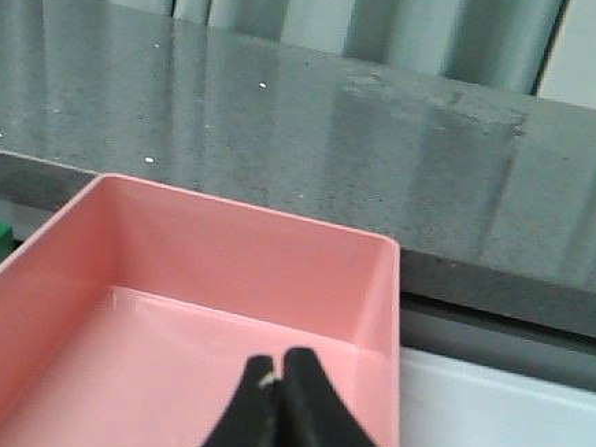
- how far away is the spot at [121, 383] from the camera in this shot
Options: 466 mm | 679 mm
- 466 mm
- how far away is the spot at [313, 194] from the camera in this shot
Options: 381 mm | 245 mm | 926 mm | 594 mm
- 594 mm
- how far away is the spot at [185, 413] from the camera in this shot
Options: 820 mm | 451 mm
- 451 mm
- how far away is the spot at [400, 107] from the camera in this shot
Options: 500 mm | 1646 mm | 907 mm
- 907 mm
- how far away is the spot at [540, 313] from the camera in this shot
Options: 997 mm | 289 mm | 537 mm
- 537 mm
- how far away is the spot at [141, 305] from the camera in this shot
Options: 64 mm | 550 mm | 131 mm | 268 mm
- 550 mm
